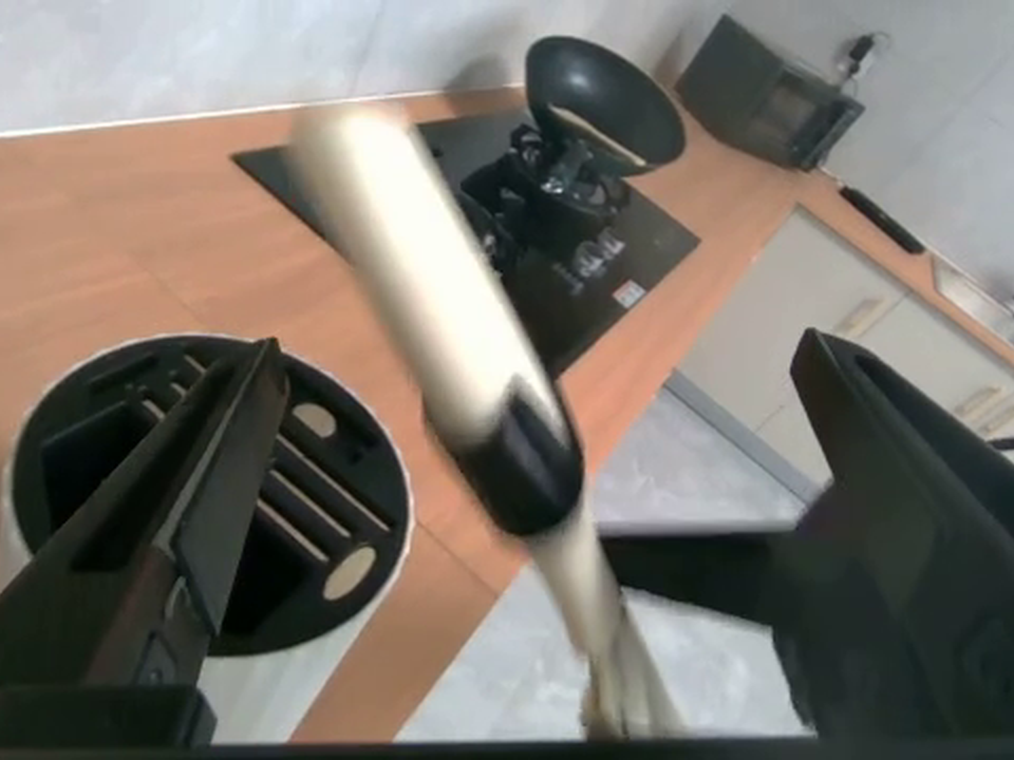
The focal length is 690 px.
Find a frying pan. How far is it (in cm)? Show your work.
Location: (601, 104)
Opposite edges: (526, 56), (673, 159)
Apparent size = √((673 - 526)² + (159 - 56)²) = 179 px
Physical size ≈ 27.3 cm
Distance = focal length · physical size / apparent size = 690 · 27.3 / 179 = 105.2 cm
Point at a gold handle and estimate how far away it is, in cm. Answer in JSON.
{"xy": [862, 313], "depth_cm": 173.1}
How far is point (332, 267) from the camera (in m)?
0.726
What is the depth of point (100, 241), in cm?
59.2
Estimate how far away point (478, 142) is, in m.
1.030
